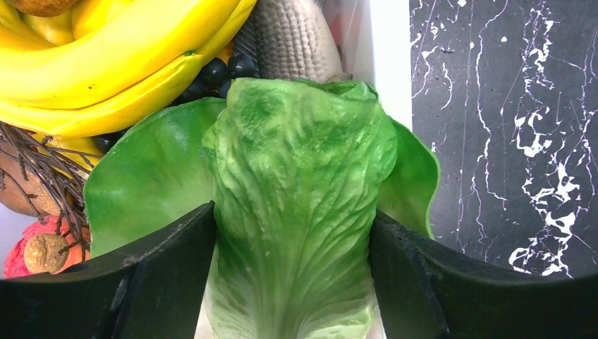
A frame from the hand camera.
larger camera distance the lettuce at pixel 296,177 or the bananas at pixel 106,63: The bananas.
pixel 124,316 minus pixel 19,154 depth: -11.5 centimetres.
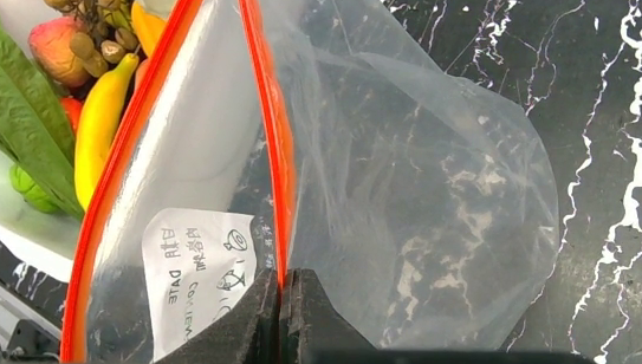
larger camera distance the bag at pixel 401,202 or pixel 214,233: The bag at pixel 401,202.
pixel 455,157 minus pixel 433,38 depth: -16.9 centimetres.
